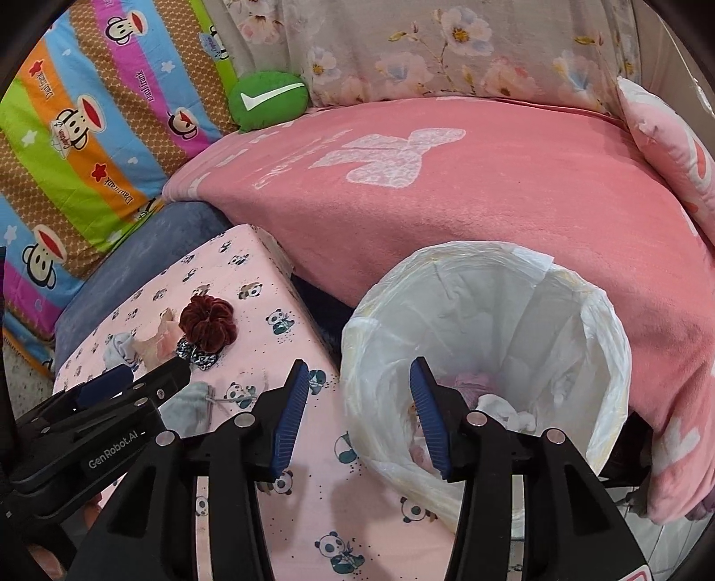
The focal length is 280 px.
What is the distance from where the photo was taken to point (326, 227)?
1.322 feet

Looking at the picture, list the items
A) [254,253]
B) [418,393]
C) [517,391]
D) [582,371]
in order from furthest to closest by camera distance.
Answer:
[254,253] > [517,391] > [582,371] > [418,393]

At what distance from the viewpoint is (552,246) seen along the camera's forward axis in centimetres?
22.1

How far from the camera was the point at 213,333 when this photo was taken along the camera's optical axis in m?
0.257

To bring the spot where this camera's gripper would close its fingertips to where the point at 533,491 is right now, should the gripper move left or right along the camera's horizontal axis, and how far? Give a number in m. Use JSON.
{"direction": "right", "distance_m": 0.050}

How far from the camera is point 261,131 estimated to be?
852 mm

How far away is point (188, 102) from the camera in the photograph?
0.720m

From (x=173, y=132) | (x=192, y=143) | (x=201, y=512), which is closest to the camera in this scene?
(x=201, y=512)

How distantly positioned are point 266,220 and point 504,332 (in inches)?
17.64

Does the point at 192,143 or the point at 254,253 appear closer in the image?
the point at 254,253

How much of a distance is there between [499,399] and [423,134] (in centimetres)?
47.4

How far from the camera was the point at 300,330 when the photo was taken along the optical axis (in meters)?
0.270

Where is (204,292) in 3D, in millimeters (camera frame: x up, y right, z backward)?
(12, -223, -355)

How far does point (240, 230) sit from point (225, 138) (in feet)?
2.645

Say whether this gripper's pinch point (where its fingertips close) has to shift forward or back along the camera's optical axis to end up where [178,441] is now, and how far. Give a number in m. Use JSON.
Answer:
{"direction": "back", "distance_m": 0.065}

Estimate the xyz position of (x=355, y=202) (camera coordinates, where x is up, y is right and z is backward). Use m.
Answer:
(0.129, -0.005, -0.345)

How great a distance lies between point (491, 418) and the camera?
0.076 m

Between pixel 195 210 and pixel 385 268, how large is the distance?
2.005ft

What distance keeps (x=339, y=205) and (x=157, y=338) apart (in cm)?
30.0

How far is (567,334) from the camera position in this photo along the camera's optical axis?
223mm

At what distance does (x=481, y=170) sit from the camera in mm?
323

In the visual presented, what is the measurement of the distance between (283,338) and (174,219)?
0.665m

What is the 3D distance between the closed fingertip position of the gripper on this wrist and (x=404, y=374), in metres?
0.202

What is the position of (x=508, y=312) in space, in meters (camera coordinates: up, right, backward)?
(-0.013, 0.173, -0.289)

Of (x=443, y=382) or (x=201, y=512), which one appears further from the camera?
(x=443, y=382)

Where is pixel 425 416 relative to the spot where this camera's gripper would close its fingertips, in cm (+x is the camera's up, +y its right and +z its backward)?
(-0.7, 2.4, 3.3)

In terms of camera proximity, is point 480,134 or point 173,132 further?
point 173,132
